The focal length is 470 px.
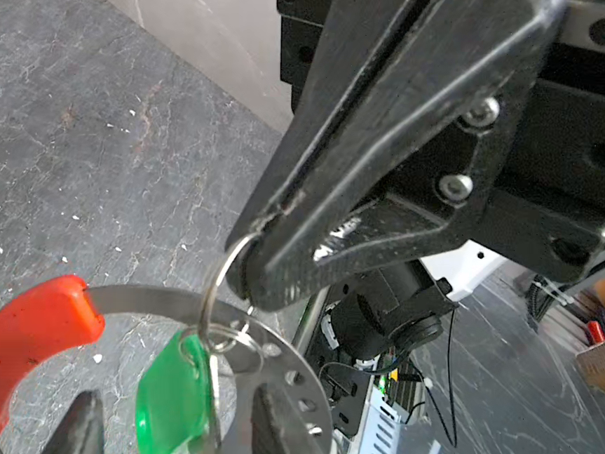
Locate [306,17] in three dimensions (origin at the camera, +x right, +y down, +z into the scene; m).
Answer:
(0.001, -0.059, 0.141)

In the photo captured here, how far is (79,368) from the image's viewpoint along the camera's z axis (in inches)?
15.71

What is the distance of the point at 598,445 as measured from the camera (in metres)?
0.734

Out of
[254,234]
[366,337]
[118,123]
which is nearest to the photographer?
[254,234]

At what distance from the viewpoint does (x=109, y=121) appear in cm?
57.5

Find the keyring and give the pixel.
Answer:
(140, 291)

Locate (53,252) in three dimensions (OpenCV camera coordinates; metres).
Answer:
(-0.247, 0.027, 0.437)

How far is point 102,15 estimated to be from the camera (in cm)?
69.4

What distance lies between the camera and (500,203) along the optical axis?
144 millimetres

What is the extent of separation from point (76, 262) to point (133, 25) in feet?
1.489

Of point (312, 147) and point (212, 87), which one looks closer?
point (312, 147)

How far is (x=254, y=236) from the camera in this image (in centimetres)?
9.2

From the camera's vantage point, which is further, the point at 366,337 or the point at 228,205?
the point at 228,205

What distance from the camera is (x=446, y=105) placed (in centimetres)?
10.3

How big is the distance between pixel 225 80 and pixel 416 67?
76.1 centimetres

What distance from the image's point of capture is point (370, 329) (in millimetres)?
530

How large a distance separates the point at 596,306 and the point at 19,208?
893 mm

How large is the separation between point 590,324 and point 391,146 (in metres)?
0.901
